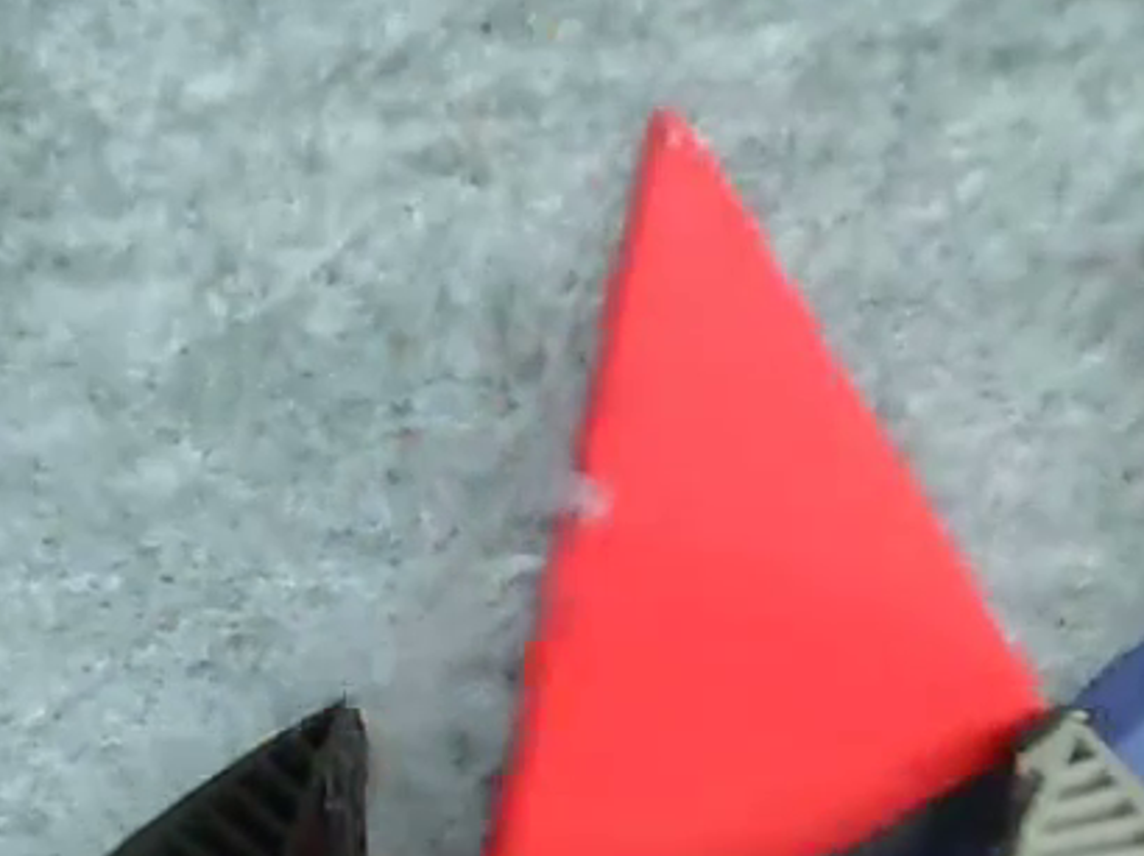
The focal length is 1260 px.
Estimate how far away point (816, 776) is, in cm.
11.9
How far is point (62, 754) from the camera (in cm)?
12.6
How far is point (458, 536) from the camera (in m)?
0.12
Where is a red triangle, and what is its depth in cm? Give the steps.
Position in the image: (774, 662)
Edge pixels: (548, 578), (1033, 686)
Size in the image = sqrt((1033 - 548)**2 + (686 - 578)**2) = 497 px
True size ~ 4.7 cm
Distance from the camera = focal length * true size / size in the image = 1260 * 4.7 / 497 = 11.9 cm
